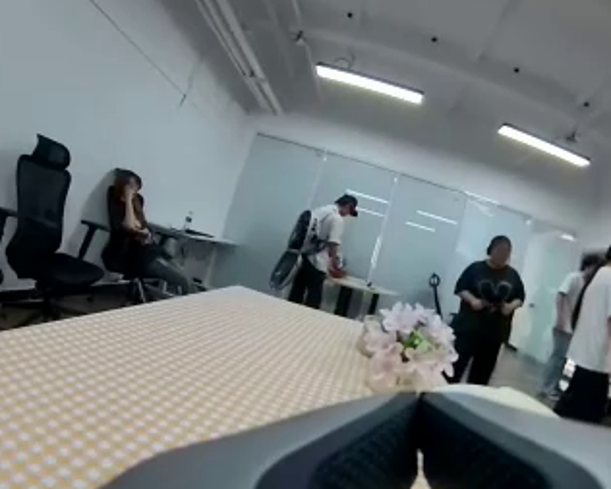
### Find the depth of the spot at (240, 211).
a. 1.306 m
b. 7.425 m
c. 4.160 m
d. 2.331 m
c

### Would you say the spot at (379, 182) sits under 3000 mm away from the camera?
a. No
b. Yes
a

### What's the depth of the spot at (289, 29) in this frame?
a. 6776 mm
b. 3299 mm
b

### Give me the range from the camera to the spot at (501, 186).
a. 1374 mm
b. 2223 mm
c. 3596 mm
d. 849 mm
c

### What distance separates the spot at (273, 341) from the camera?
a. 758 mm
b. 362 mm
a

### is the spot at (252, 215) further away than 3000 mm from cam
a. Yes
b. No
a

